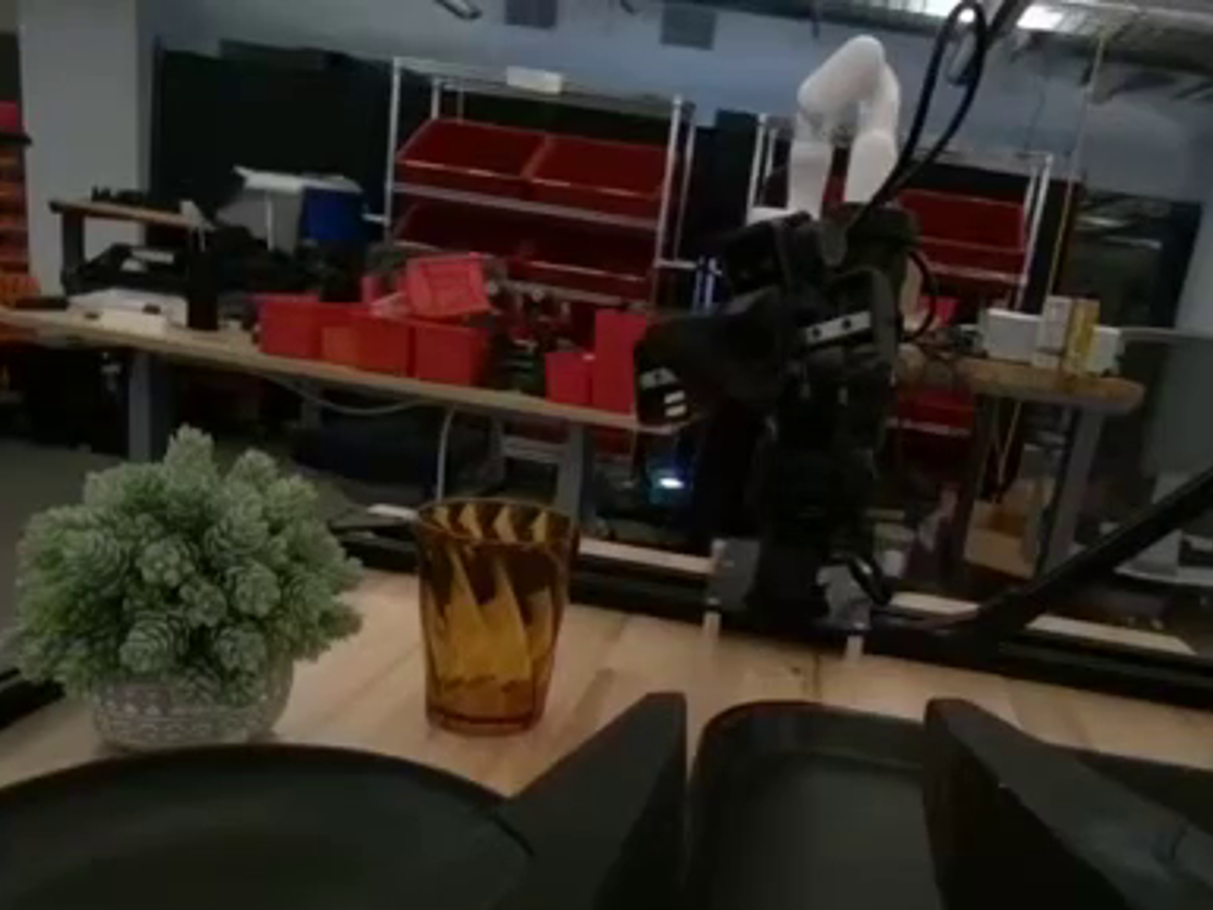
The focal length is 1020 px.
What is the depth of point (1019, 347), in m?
2.325
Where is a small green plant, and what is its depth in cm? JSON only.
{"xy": [187, 577], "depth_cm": 44.0}
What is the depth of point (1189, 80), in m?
4.711
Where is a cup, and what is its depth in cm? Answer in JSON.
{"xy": [493, 546], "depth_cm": 52.7}
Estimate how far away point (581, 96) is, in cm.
470.0
